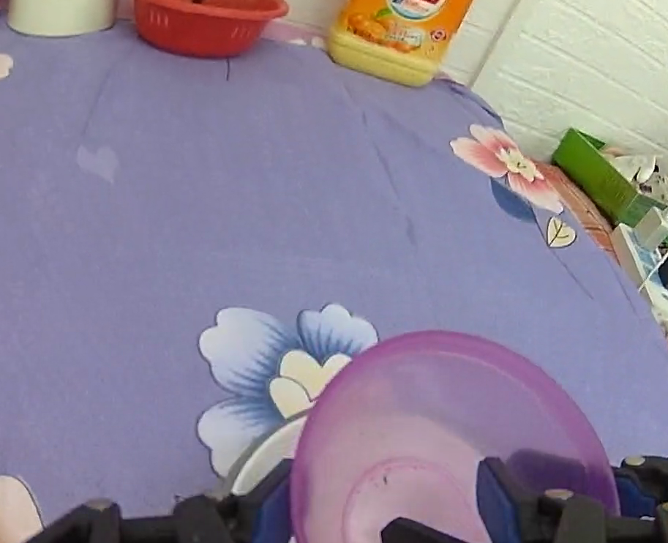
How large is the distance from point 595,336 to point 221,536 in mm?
369

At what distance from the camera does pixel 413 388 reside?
0.472ft

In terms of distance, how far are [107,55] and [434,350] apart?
1.567 feet

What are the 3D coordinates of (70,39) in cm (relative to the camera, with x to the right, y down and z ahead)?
(-27.8, -24.5, 48.3)

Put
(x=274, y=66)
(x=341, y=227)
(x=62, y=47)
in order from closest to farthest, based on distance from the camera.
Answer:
1. (x=341, y=227)
2. (x=62, y=47)
3. (x=274, y=66)

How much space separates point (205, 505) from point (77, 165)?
1.000 feet

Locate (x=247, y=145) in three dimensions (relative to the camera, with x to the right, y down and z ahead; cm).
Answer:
(-6.9, -9.9, 41.9)

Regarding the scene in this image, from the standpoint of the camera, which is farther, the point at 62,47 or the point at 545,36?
the point at 545,36

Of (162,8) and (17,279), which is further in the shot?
(162,8)

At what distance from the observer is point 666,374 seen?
377 mm

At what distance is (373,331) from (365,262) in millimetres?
61

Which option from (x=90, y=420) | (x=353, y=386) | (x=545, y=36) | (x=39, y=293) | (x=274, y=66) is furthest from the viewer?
(x=545, y=36)

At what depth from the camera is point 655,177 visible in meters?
0.811

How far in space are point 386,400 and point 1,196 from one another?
0.913 feet

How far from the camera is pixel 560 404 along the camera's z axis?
0.494 ft

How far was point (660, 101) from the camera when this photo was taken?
0.880m

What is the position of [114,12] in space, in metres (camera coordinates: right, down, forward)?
(-0.252, -0.293, 0.527)

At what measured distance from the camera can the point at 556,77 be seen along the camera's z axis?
81.9 cm

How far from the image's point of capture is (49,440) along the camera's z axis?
196 mm

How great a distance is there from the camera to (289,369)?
26.7cm

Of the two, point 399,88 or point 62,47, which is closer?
point 62,47

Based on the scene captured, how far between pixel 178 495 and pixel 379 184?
30.1 centimetres

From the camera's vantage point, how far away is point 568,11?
0.733 metres
